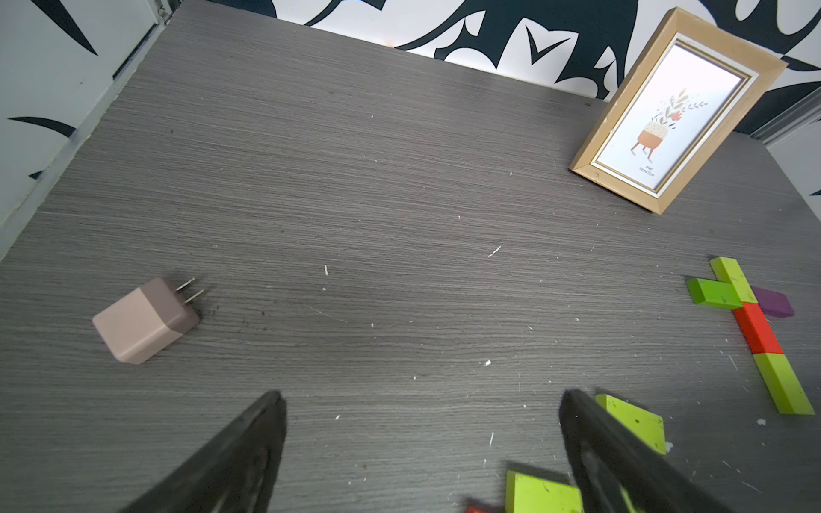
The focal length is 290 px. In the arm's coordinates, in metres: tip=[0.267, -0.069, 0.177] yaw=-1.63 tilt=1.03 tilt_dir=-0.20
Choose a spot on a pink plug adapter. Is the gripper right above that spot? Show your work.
Pink plug adapter: at (152, 316)
Where the gripper would land: (373, 421)
Gap right in the picture ≈ -0.166 m
Gap up in the picture ≈ 0.061 m
Picture right, in the arm's axes = (cos(yaw), sin(yaw)) = (cos(-1.63), sin(-1.63)) = (-0.059, -0.998)
Picture up, in the arm's axes = (-sin(yaw), cos(yaw)) = (0.998, -0.059)
Move = gap right * picture right + gap up * picture up = -0.166 * (-0.059, -0.998) + 0.061 * (0.998, -0.059) = (0.071, 0.162) m
Goal = tip + move = (0.267, -0.069) + (0.071, 0.162) = (0.338, 0.093) m
Length of the move = sqrt(0.071^2 + 0.162^2) = 0.177 m
Lined up (within 0.02 m)? 0.177 >= 0.02, so no
